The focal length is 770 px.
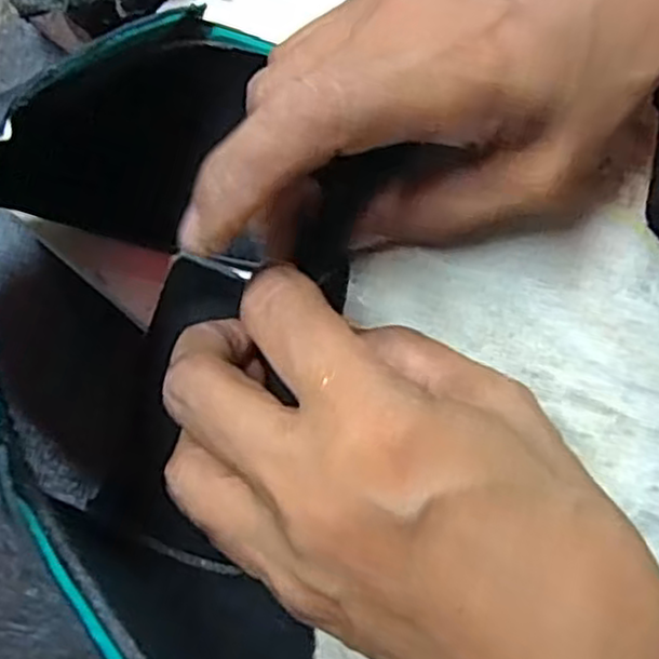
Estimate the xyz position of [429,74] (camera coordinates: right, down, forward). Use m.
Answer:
(0.022, -0.057, 0.167)

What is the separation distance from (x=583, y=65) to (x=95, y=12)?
0.547ft

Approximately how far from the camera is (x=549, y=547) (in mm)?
163

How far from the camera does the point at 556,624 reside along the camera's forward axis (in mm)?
160

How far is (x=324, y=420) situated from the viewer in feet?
0.547

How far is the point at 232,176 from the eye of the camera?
0.164 metres

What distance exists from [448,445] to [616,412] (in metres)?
0.092

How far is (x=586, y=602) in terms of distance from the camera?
0.527ft

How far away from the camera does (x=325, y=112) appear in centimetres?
15.6

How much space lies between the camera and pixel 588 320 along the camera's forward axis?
0.782 feet

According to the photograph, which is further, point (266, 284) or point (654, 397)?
point (654, 397)

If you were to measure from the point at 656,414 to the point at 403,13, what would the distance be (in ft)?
0.453

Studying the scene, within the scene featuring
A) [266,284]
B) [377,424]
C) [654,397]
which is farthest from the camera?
[654,397]

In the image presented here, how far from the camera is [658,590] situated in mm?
169

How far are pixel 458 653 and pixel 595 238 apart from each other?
0.132 m

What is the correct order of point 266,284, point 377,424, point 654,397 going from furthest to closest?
point 654,397 > point 266,284 > point 377,424

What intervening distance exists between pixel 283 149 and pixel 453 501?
0.080m

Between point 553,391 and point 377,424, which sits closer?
point 377,424

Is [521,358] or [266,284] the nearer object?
[266,284]

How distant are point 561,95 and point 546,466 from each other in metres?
0.086

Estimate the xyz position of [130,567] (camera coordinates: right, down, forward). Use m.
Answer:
(-0.051, 0.059, 0.200)

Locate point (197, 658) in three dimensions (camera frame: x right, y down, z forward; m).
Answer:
(-0.030, 0.072, 0.181)

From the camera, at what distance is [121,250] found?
25.0 cm
